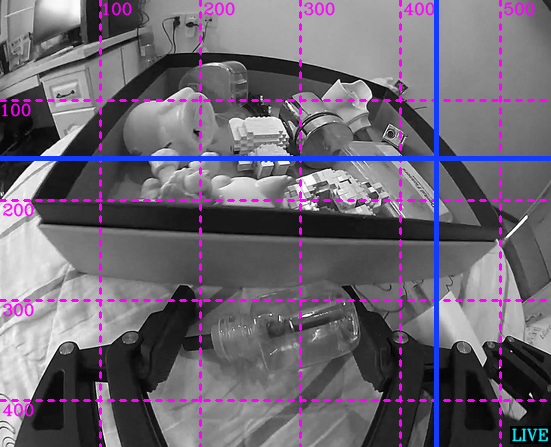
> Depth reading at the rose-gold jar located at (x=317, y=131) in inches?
6.4 inches
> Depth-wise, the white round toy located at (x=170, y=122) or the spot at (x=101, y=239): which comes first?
the spot at (x=101, y=239)
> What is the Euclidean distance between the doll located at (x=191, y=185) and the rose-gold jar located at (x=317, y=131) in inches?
4.5 inches
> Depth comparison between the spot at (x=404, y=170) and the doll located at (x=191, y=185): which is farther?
the spot at (x=404, y=170)
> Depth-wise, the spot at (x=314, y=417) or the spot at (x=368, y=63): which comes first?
the spot at (x=314, y=417)
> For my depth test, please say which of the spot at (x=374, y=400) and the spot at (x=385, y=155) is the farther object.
the spot at (x=385, y=155)
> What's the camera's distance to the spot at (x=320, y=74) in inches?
9.4 inches
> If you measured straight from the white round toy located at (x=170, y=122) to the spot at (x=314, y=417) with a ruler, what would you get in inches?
7.0 inches
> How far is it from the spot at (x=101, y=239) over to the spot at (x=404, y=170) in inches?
7.5 inches
